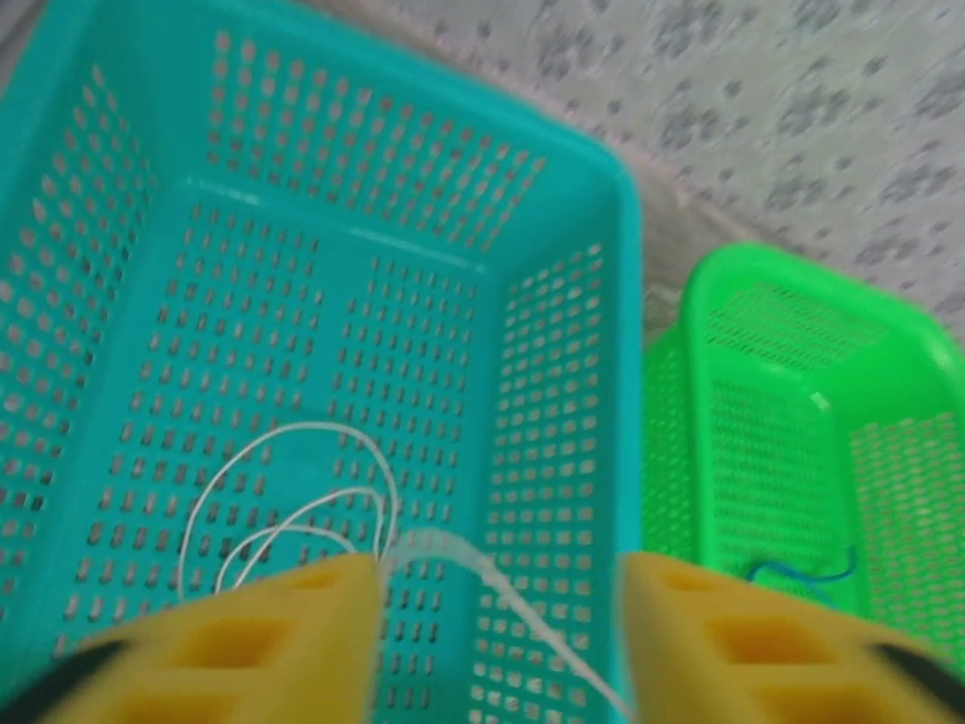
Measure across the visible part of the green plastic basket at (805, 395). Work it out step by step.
Real size ≈ 19.8 cm
Edges: (785, 564), (888, 296)
Size in pixels = √((888 − 785)² + (564 − 296)²) = 287 px
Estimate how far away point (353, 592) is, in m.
0.076
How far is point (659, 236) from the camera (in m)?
0.461
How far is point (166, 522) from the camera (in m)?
0.268
